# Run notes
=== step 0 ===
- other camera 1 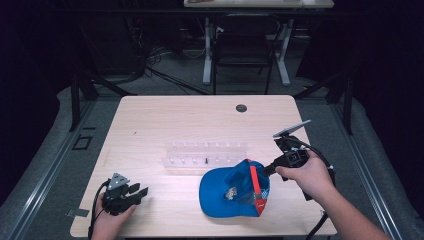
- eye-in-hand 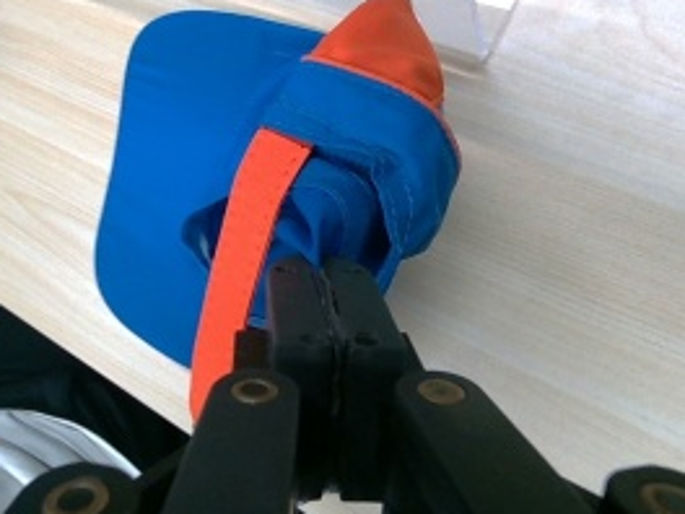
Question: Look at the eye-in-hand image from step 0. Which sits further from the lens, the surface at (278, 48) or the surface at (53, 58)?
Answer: The surface at (53, 58)

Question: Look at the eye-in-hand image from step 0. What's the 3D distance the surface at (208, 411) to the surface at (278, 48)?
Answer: 22.2 cm

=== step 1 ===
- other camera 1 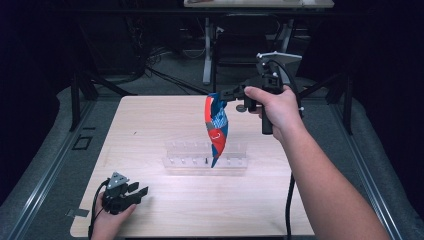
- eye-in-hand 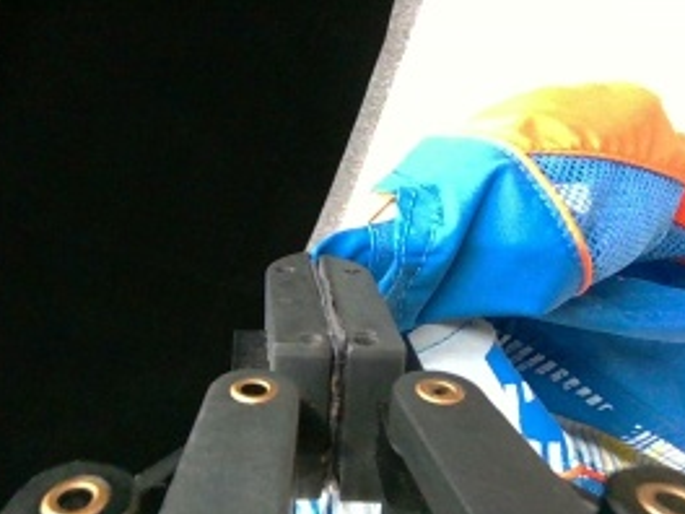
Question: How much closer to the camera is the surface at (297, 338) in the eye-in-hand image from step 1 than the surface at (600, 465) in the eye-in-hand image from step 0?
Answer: 15.2 cm

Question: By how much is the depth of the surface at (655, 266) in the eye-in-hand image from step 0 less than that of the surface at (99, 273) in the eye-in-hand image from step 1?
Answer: 88.1 cm

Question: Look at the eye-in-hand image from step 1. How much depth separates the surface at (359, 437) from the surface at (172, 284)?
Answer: 112.4 cm

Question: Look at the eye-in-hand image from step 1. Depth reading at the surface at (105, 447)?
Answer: 122.9 cm

